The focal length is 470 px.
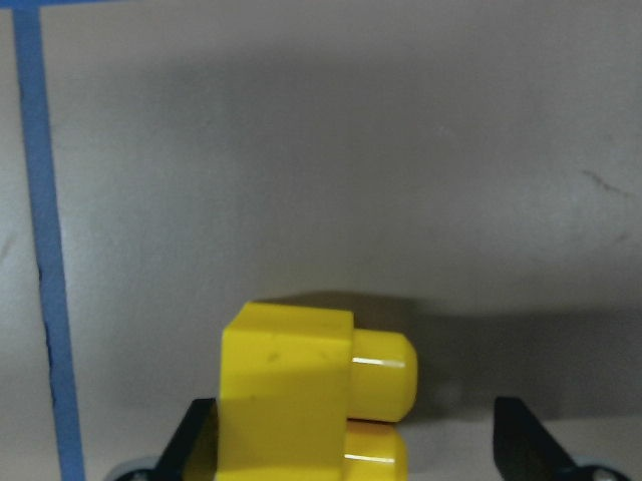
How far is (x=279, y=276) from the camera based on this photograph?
0.530 feet

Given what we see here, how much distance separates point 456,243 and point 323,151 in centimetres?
5.4

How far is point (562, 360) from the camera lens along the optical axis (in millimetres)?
157

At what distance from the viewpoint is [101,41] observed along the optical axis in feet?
0.513

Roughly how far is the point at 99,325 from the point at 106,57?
0.308 ft

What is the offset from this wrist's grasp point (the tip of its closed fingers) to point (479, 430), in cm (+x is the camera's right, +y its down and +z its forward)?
(4.2, 0.8, 0.2)

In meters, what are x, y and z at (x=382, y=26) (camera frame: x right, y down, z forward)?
(0.019, -0.069, 0.149)

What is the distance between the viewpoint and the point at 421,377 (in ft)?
0.532

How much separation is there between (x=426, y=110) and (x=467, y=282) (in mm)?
58

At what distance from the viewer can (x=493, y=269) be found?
6.12 inches

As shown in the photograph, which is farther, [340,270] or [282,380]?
[340,270]

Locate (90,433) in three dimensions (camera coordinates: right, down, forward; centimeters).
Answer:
(-8.8, 7.2, 17.5)

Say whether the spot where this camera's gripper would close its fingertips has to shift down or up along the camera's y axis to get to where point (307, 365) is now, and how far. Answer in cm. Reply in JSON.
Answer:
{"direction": "up", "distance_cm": 2.2}

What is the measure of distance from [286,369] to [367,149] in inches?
2.94

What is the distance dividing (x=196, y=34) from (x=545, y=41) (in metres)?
0.112

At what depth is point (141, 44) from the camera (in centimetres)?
15.5

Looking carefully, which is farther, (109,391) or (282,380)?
(109,391)

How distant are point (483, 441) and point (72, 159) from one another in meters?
0.174

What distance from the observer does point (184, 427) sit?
0.128 meters

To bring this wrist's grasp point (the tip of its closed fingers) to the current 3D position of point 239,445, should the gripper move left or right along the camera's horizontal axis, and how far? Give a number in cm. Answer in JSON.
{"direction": "left", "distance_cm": 3.7}

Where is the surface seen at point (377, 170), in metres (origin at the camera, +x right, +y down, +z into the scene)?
(0.018, -0.024, 0.155)

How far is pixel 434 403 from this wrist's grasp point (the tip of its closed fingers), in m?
0.027

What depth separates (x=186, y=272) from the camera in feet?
0.538

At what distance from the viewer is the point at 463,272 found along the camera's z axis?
0.156m

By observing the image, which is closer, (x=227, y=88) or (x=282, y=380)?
(x=282, y=380)
